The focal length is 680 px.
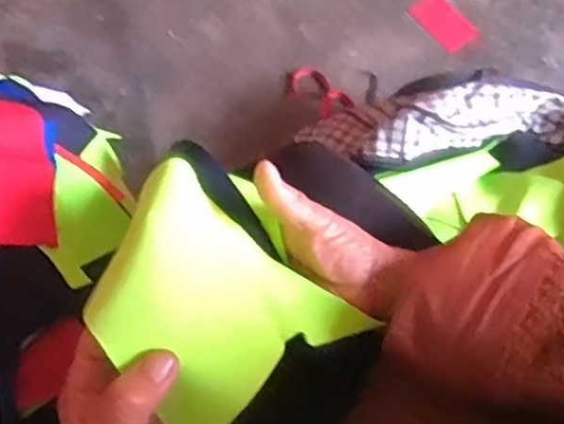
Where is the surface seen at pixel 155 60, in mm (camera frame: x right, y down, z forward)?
(-190, -228, 1030)

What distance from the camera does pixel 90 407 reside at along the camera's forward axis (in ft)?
0.99

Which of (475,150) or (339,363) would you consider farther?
(475,150)

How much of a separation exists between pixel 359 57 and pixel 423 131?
32.6 cm

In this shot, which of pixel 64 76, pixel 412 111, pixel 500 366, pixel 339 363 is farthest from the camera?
pixel 64 76

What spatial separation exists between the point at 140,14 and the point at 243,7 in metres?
0.16

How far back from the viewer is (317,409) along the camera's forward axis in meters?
0.48

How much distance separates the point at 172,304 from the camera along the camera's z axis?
0.33 m

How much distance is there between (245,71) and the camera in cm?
102.8

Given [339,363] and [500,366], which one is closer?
[500,366]

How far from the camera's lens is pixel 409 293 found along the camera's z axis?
0.40 metres

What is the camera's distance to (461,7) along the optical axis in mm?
1060

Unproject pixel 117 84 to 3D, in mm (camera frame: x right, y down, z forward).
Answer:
(-244, -187, 1009)

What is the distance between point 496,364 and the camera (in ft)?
1.22

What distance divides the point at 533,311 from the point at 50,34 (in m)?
0.88

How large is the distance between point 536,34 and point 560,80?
79 mm

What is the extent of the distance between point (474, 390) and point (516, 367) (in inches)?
1.09

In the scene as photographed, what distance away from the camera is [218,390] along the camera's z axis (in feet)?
1.03

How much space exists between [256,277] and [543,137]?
55.4 cm

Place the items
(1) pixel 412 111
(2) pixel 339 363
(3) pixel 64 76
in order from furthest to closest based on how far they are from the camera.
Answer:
1. (3) pixel 64 76
2. (1) pixel 412 111
3. (2) pixel 339 363

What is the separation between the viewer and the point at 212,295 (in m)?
0.35

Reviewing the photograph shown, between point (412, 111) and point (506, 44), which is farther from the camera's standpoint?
point (506, 44)

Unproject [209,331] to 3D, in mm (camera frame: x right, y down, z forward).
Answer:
(-36, 58, 329)
